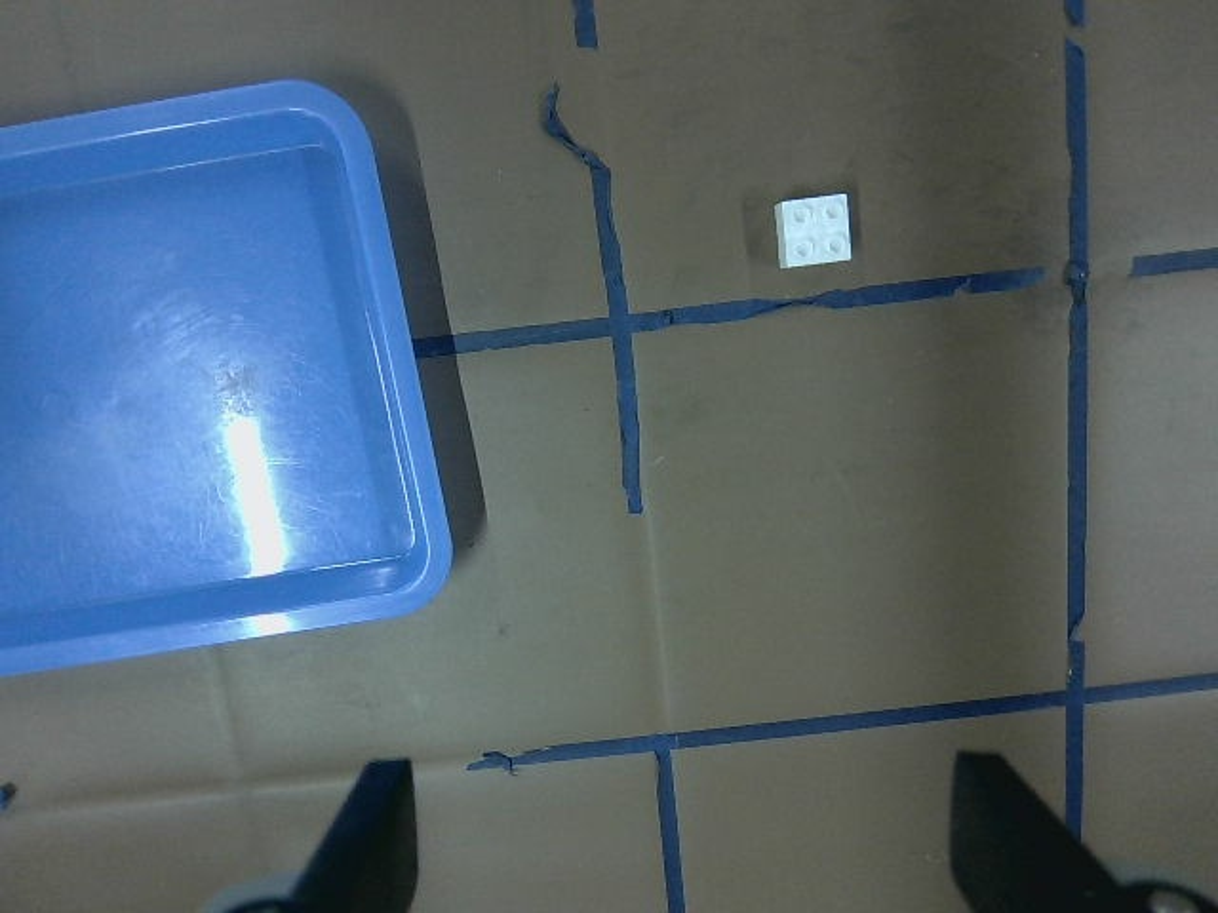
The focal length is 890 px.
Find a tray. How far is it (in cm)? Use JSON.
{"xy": [189, 360], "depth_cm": 45.8}
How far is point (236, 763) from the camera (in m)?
0.509
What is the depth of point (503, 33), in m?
0.425
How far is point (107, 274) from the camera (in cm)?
44.8
